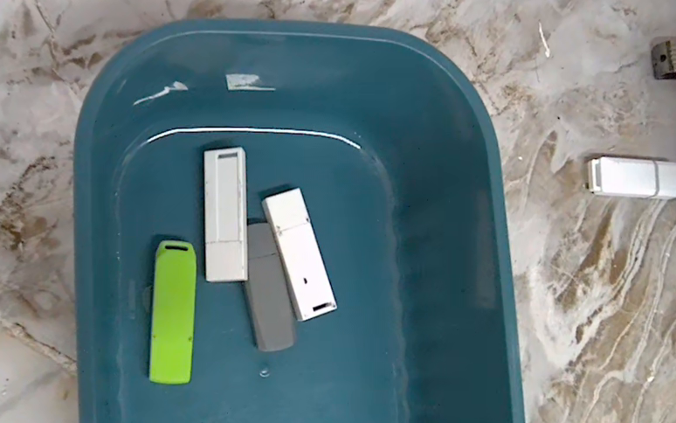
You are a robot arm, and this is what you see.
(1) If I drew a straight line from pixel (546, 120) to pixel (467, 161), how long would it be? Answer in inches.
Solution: Approx. 4.4 in
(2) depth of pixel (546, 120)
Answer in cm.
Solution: Approx. 35.3 cm
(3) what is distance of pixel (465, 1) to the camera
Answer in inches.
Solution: Approx. 13.6 in
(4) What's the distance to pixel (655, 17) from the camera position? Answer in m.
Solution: Approx. 0.396 m
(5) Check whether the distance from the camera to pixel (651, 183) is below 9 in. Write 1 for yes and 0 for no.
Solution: 0
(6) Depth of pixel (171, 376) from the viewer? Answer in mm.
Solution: Approx. 235 mm
